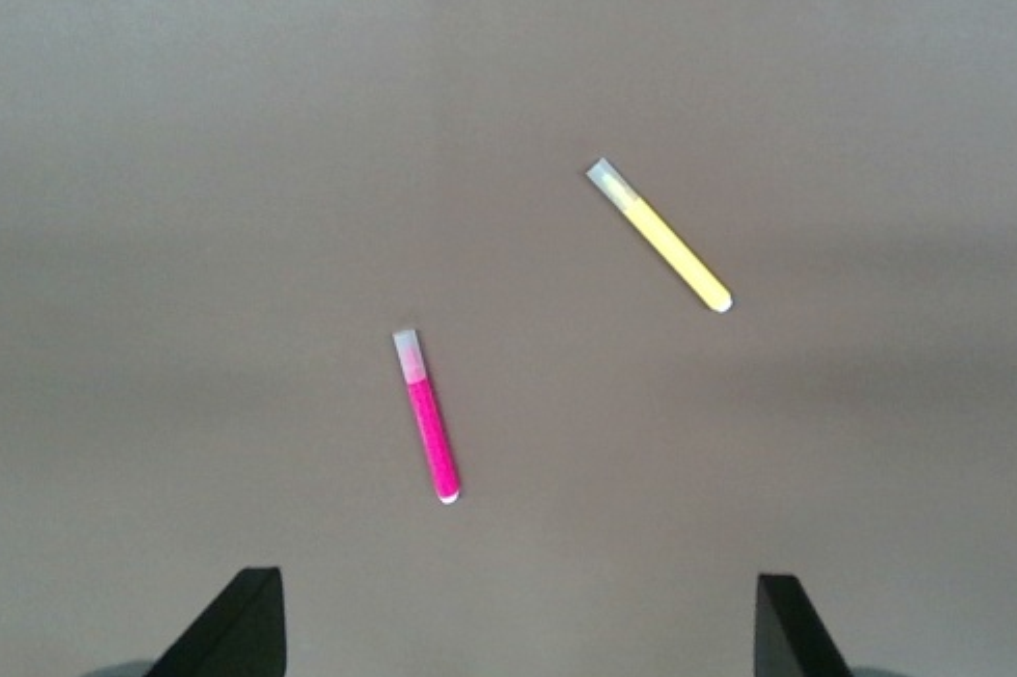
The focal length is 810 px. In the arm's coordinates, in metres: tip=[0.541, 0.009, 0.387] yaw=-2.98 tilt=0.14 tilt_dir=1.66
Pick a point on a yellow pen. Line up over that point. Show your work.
Yellow pen: pixel (609, 181)
Spot straight below the gripper: (563, 242)
Error right in the image ≈ 0.030 m
Error up in the image ≈ 0.042 m
Image right, in the arm's axes = (cos(yaw), sin(yaw)) = (cos(-2.98), sin(-2.98)) = (-0.987, -0.161)
Image up, in the arm's axes = (-sin(yaw), cos(yaw)) = (0.161, -0.987)
Move = error right × image right + error up × image up = 0.030 × (-0.987, -0.161) + 0.042 × (0.161, -0.987) = (-0.023, -0.046) m
Goal = tip + move = (0.541, 0.009) + (-0.023, -0.046) = (0.518, -0.037) m
Length of the move = √((-0.023)² + (-0.046)²) = 0.051 m
Already lined up (within 0.02 m)? 0.051 ≥ 0.02, so no
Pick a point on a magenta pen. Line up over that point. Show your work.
Magenta pen: pixel (405, 339)
Spot straight below the gripper: (563, 242)
Error right in the image ≈ -0.110 m
Error up in the image ≈ -0.067 m
Image right, in the arm's axes = (cos(yaw), sin(yaw)) = (cos(-2.98), sin(-2.98)) = (-0.987, -0.161)
Image up, in the arm's axes = (-sin(yaw), cos(yaw)) = (0.161, -0.987)
Move = error right × image right + error up × image up = -0.110 × (-0.987, -0.161) + (-0.067) × (0.161, -0.987) = (0.098, 0.084) m
Goal = tip + move = (0.541, 0.009) + (0.098, 0.084) = (0.639, 0.093) m
Length of the move = √(0.098² + 0.084²) = 0.129 m
Already lined up (within 0.02 m)? 0.129 ≥ 0.02, so no
